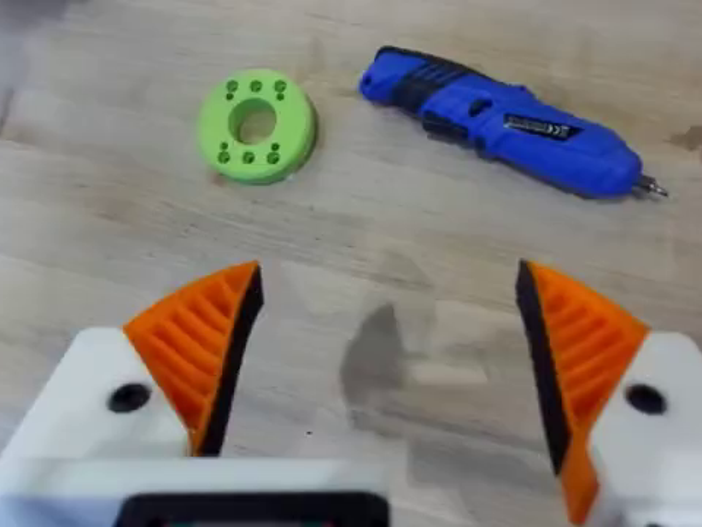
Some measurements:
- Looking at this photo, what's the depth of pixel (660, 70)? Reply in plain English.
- 383mm or so.
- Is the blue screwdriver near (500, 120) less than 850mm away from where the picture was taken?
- yes
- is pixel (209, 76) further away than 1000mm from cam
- no
